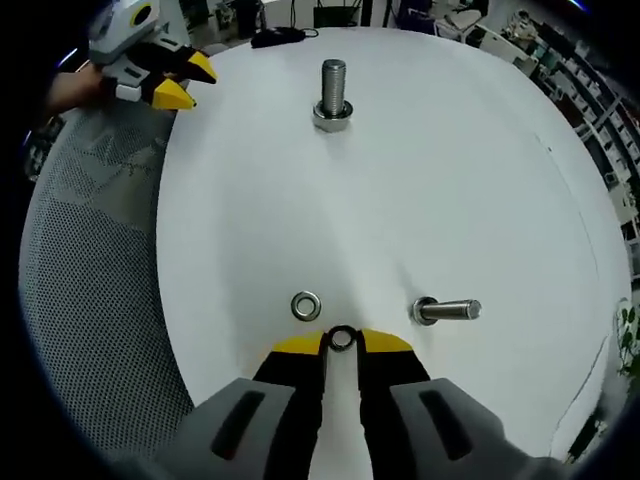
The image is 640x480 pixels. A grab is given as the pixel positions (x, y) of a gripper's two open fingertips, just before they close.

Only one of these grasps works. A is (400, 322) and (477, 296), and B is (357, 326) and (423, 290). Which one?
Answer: A

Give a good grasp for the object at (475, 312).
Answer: [[431, 271], [453, 348]]

